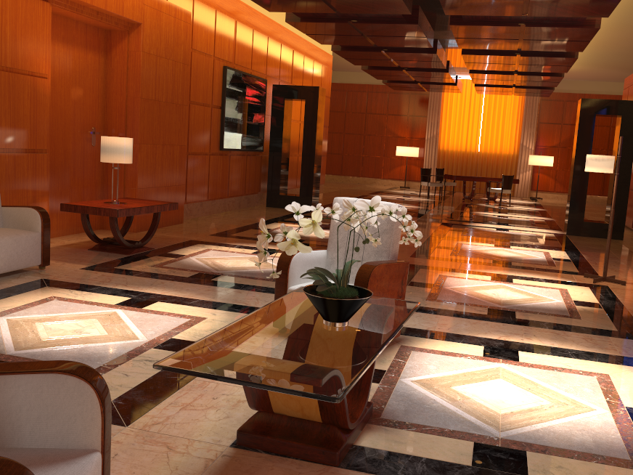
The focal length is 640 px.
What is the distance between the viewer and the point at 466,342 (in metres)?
4.59

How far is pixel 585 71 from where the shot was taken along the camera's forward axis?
1968 centimetres

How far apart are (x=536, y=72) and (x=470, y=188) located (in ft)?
29.0

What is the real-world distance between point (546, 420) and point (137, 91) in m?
6.90

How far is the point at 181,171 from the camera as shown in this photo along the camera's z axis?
384 inches

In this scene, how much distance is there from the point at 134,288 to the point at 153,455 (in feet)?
10.0

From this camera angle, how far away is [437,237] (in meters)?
10.3

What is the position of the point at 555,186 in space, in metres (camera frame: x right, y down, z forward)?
(8.50, -1.82, 22.57)

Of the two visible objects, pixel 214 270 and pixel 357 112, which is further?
pixel 357 112

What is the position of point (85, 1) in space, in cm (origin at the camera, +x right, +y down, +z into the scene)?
(-258, -264, 722)

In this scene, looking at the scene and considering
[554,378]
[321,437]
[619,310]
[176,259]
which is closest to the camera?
[321,437]

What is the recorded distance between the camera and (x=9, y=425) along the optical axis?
1976 millimetres

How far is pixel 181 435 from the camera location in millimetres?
2915

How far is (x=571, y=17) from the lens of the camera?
9004mm

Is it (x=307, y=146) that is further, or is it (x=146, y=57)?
(x=307, y=146)

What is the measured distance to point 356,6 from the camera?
8.91m

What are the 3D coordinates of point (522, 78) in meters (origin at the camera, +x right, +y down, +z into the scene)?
(5.02, -3.87, 15.47)

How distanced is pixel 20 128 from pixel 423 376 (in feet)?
16.6

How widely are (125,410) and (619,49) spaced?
16.0 m

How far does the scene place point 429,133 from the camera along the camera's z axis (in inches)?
922

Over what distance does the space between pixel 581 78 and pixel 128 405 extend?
70.4ft

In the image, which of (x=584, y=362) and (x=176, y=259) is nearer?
(x=584, y=362)

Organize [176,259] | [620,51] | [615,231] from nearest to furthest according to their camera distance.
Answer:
[176,259] < [615,231] < [620,51]
